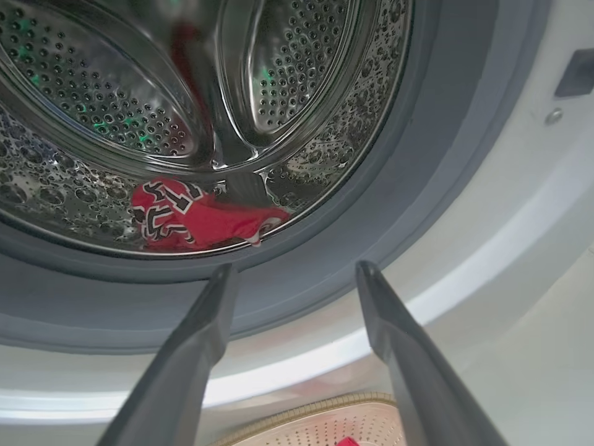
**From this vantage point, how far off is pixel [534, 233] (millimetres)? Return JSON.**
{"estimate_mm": 186}

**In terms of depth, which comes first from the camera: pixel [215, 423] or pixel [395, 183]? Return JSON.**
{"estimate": "pixel [395, 183]"}

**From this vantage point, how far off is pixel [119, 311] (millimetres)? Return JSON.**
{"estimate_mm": 190}

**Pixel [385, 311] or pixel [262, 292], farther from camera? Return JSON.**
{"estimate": "pixel [262, 292]"}

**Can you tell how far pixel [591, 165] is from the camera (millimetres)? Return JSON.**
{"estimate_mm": 156}

